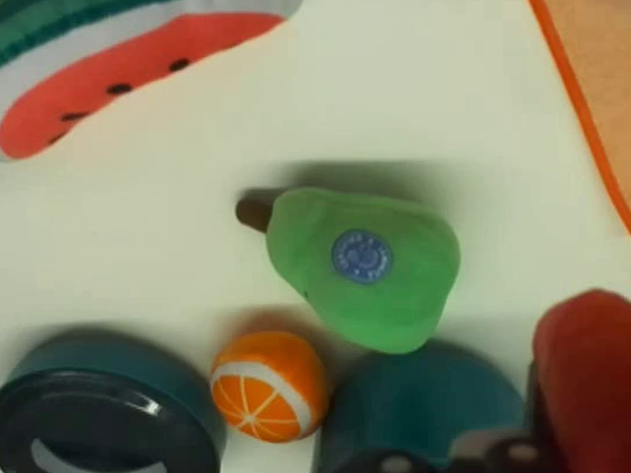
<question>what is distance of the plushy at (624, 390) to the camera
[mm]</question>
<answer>Roughly 132mm from the viewpoint.</answer>
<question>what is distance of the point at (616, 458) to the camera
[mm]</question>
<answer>Roughly 124mm from the viewpoint.</answer>
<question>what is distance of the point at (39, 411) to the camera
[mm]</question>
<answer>Roughly 413mm from the viewpoint.</answer>
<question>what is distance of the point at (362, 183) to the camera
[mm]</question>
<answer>Roughly 363mm from the viewpoint.</answer>
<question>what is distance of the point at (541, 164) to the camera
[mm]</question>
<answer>Roughly 348mm from the viewpoint.</answer>
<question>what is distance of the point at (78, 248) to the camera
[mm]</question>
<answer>Roughly 399mm from the viewpoint.</answer>
